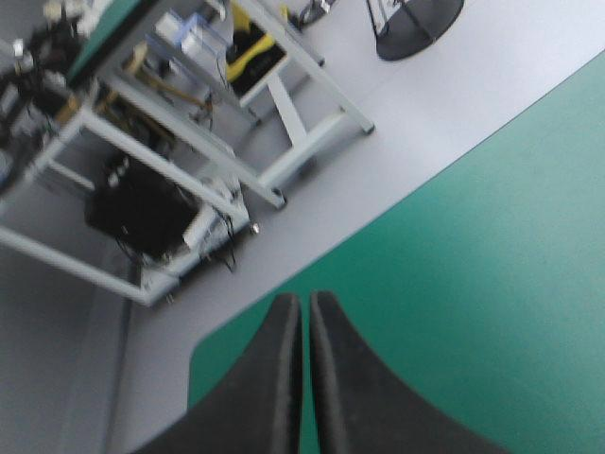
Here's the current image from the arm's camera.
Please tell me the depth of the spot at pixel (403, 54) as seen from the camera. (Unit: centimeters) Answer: 261 cm
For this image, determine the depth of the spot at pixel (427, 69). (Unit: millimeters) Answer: 2355 mm
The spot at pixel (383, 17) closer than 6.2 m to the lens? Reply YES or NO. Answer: YES
